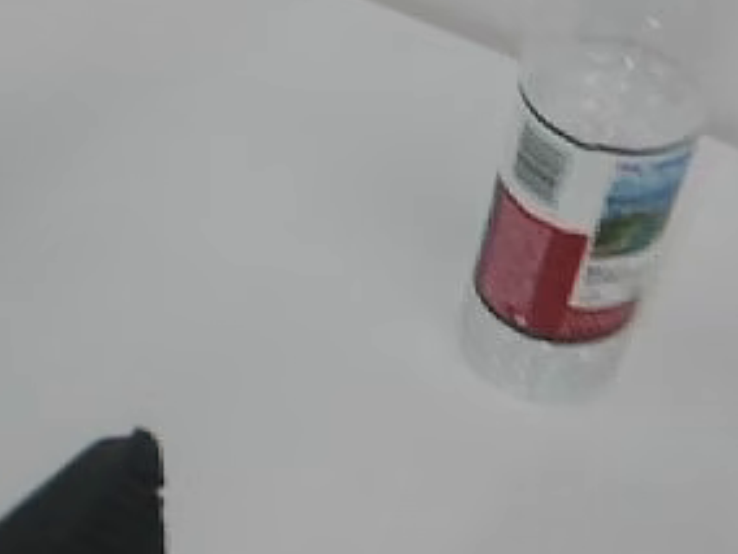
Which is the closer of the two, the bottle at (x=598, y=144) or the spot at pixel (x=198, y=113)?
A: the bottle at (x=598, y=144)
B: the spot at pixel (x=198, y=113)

A

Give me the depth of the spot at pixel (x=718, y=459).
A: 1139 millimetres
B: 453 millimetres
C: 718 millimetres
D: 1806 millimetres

B

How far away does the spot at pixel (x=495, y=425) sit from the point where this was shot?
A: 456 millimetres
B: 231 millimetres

A

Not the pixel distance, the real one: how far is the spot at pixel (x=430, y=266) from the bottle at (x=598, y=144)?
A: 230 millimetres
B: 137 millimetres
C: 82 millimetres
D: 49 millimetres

B

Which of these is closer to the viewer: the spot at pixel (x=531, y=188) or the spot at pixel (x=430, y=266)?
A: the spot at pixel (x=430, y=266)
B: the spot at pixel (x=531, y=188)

B

